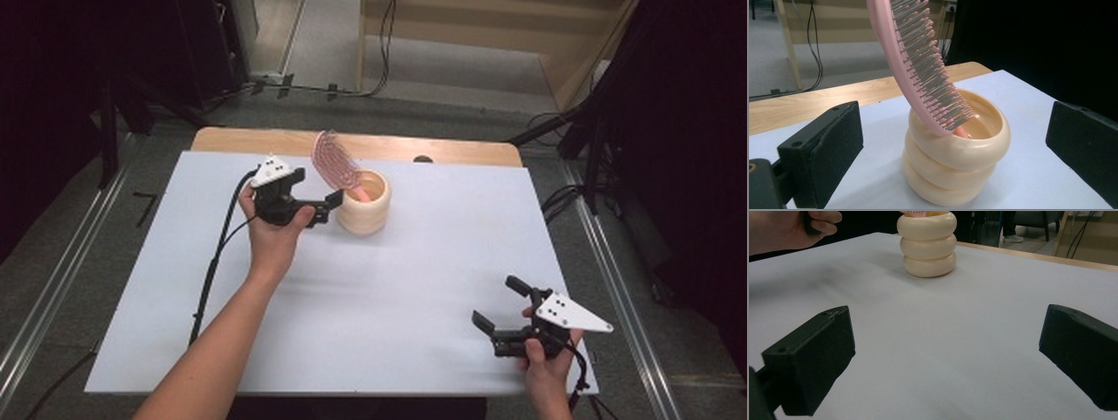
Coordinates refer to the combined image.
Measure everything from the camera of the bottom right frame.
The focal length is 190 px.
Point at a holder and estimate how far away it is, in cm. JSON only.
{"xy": [927, 243], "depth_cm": 30.5}
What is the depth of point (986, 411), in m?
0.14
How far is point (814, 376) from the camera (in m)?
0.06
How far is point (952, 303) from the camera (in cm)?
26.8
